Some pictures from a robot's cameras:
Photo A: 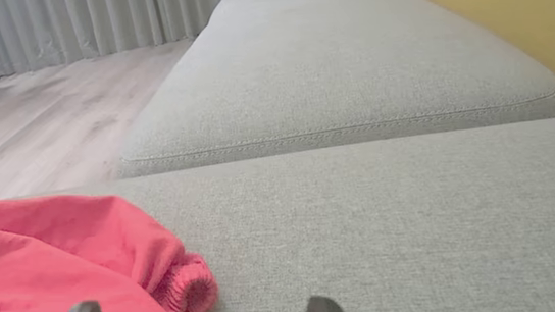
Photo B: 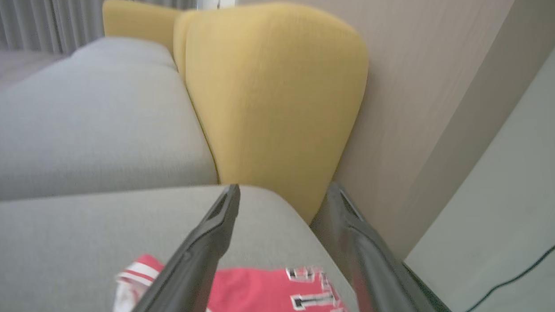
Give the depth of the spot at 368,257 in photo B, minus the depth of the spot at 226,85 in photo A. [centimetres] -65.3
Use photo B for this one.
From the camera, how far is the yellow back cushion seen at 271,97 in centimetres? 42.0
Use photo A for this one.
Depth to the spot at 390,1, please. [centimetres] 110.1
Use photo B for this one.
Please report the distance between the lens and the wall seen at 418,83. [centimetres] 41.4
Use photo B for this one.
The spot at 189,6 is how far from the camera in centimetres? 287.5
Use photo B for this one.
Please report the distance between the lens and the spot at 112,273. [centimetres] 20.1
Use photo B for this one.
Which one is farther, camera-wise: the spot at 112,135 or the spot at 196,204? spot at 112,135
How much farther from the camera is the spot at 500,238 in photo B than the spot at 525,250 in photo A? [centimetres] 19.3
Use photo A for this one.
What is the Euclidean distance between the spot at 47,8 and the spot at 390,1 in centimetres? 317.4
